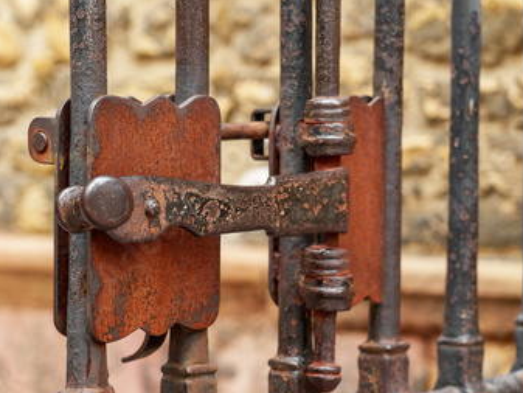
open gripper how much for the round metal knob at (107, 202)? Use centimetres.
3.3
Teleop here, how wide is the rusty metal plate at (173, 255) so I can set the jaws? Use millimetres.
82
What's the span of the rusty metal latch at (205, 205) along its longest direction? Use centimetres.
18.8
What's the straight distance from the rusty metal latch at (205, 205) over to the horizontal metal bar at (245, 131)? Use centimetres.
14.5
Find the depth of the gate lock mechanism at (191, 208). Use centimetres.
109.0
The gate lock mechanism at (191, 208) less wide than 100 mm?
no
